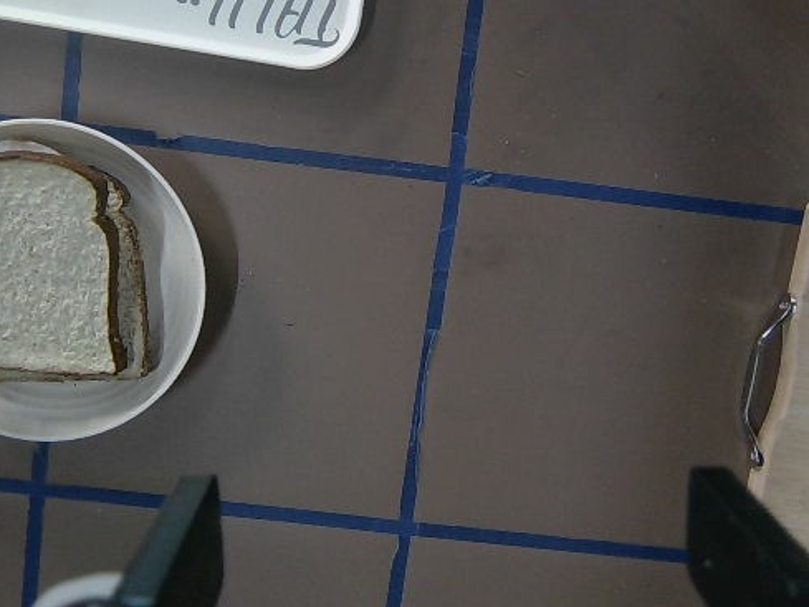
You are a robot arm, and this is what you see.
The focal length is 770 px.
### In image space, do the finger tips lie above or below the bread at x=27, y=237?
The finger tips appear below the bread at x=27, y=237 in the picture.

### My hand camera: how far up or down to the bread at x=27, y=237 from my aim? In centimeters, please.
Roughly 1.2 cm up.

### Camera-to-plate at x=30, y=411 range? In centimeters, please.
48.5 cm from the camera.

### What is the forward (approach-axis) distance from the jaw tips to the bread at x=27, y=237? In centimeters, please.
Around 28.2 cm forward.

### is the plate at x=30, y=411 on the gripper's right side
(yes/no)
no

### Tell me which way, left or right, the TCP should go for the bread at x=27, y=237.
Left, as far as I can tell.

